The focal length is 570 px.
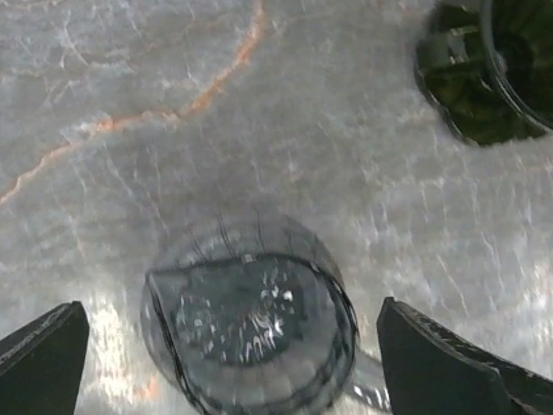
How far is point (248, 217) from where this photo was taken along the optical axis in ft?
1.050

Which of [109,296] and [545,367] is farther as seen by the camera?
[545,367]

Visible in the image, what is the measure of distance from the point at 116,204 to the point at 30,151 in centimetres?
5.3

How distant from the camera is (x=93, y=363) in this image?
0.305 metres

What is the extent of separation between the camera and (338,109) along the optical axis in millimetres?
329

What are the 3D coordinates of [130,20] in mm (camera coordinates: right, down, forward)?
(-80, -101, 309)

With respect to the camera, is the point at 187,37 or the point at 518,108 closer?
the point at 518,108

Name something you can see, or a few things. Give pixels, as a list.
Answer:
- clear glass carafe [251,343]

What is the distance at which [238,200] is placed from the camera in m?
0.319

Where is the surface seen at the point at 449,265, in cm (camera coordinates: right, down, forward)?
(10.1, 3.5, 34.0)

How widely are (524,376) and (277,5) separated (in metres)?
0.269

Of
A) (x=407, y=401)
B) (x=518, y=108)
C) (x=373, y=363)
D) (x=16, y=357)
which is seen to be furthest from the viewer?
(x=373, y=363)

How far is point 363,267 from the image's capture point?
0.331 metres

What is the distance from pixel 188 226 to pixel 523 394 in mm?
243

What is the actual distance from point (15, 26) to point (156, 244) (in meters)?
0.138

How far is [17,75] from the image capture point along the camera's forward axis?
29.9cm

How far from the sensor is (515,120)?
1.076ft

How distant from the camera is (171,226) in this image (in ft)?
1.025
